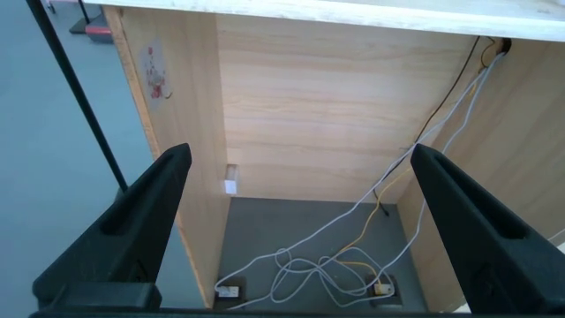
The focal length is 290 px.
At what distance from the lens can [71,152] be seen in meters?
1.369

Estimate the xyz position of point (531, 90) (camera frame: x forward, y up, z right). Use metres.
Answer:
(0.687, 0.182, 0.574)

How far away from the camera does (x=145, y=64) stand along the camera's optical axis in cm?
37.4

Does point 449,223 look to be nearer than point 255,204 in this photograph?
Yes

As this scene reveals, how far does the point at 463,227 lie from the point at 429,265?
43.17 inches

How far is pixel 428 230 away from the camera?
3.484 ft

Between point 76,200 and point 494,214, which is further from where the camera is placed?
point 76,200

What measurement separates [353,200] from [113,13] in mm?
1118

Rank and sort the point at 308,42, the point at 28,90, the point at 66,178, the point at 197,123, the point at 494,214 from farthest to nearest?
the point at 28,90 > the point at 66,178 > the point at 308,42 > the point at 197,123 > the point at 494,214

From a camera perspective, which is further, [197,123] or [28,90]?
[28,90]

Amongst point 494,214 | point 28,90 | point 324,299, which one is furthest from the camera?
point 28,90

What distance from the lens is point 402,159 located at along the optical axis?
3.589 ft

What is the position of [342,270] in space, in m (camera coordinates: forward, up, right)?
(1.094, -0.366, 0.227)

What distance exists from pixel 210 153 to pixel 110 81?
54.51 inches

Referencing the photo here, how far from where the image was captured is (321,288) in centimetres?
105.4

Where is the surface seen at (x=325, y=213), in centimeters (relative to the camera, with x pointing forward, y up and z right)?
(123.2, -18.0, 18.4)

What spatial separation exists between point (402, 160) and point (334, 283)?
502 millimetres

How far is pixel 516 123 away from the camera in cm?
72.2

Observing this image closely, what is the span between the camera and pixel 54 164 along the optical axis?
1319mm

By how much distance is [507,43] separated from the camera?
758 millimetres

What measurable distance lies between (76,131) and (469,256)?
1717mm

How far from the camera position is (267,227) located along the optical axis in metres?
1.172

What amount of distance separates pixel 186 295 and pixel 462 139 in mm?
1012
